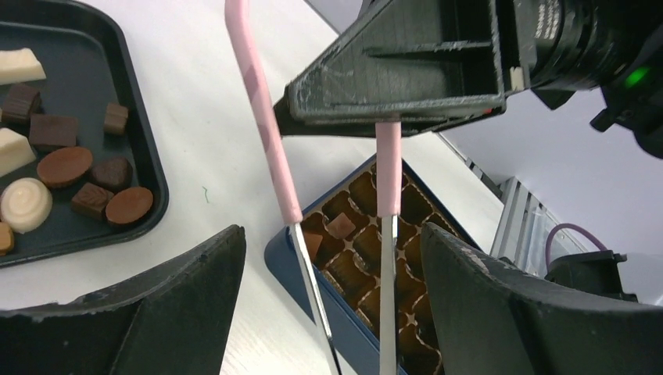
[request] Depth difference? point (x=600, y=177) vs. point (x=195, y=158). I need it in centimetres. Digits only.
[reply] 23.4
[request] Depth difference? point (x=552, y=226) vs. point (x=101, y=299). I need it in centimetres. Digits only.
[reply] 53.7
[request] Depth difference? point (x=327, y=210) vs. point (x=596, y=82). I need it in centimetres. Digits only.
[reply] 13.1
[request] How much distance lies between point (x=552, y=226) and point (x=101, y=299), point to point (centimetres)? Digits only.
[reply] 69.5
[request] what is distance of point (x=377, y=273) to the camera
I need it in centimetres. Digits only.
[reply] 30.8
